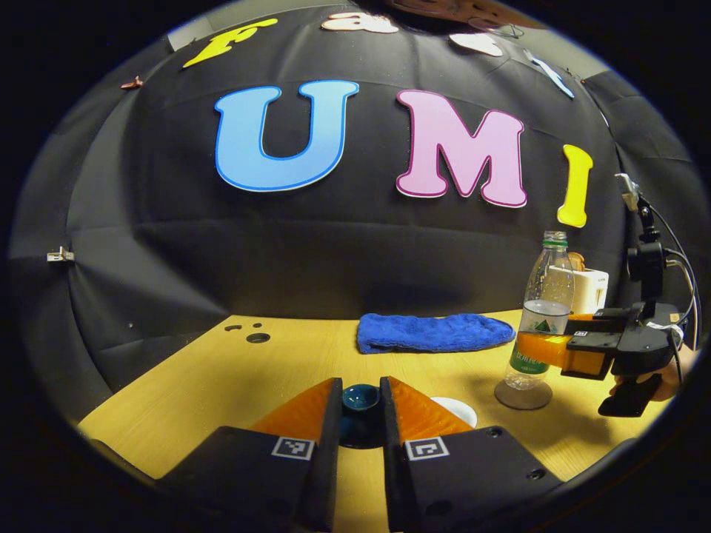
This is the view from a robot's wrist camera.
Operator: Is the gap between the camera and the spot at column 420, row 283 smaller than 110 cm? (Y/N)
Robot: Y
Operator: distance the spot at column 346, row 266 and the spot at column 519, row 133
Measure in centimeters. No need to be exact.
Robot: That's roughly 60 cm.
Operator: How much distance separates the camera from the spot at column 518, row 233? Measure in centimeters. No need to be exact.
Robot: 49 cm or so.
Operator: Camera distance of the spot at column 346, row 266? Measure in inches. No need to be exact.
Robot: It's 20 in away.
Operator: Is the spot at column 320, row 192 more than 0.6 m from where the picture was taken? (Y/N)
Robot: N
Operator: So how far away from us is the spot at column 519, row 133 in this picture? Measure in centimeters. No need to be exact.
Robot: The depth is 40 cm.
